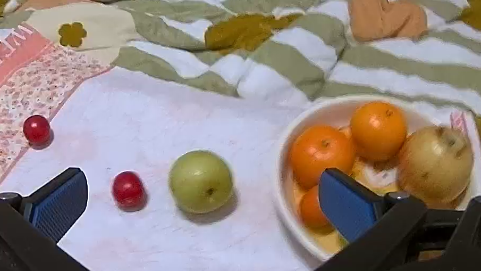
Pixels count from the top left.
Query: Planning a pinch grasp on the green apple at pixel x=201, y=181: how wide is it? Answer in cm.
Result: 5.3 centimeters
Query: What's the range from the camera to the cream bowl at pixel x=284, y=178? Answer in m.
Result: 0.328 meters
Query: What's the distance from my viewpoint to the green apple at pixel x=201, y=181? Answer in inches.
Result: 12.3 inches
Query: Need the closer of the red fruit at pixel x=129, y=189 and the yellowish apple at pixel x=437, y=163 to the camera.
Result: The yellowish apple
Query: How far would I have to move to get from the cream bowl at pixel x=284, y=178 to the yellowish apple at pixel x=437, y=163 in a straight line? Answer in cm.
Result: 13.4 centimeters
